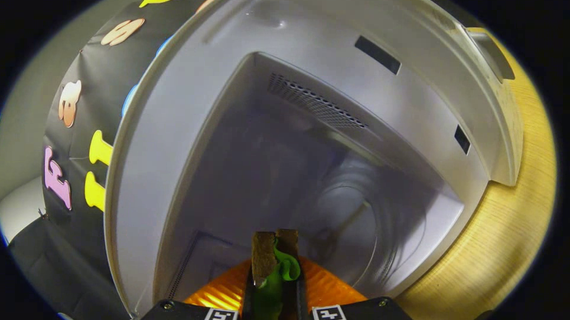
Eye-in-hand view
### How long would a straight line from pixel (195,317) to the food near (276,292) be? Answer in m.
0.051 m.

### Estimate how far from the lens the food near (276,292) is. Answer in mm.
81 mm.

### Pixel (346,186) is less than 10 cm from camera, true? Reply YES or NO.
NO.

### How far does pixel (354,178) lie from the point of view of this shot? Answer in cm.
26.1 cm.

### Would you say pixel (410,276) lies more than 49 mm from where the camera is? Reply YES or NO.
YES.

